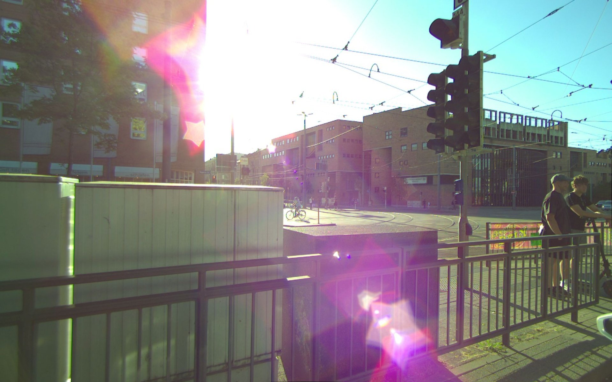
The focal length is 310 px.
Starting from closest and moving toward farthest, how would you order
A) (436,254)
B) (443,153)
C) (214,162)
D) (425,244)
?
1. (443,153)
2. (436,254)
3. (425,244)
4. (214,162)

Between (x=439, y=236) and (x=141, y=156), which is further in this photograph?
(x=141, y=156)

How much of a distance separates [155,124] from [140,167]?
523 cm

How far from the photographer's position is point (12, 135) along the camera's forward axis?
2148 centimetres

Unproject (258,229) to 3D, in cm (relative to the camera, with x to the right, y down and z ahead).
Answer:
(-217, 156, 1382)

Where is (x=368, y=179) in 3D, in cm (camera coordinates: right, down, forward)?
(1326, -296, 6916)

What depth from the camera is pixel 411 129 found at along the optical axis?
220ft

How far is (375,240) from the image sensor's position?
37.0 ft

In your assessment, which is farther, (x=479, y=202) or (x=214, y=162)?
(x=479, y=202)

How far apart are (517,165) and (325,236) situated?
227 ft

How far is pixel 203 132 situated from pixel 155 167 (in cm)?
505

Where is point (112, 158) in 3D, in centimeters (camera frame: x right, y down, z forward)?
(-1517, -258, 2433)

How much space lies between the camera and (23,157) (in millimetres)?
21752

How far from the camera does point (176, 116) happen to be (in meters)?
22.3

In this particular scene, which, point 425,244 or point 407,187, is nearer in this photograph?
point 425,244

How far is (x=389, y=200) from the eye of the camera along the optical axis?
233 ft

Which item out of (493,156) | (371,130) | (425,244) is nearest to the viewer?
(425,244)

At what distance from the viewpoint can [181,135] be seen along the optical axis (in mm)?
26783

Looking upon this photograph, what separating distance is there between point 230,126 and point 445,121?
29.5m

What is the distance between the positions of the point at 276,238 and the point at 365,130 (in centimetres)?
6890

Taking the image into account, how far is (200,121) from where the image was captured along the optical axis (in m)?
27.5

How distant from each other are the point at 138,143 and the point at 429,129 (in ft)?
83.7

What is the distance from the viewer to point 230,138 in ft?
107
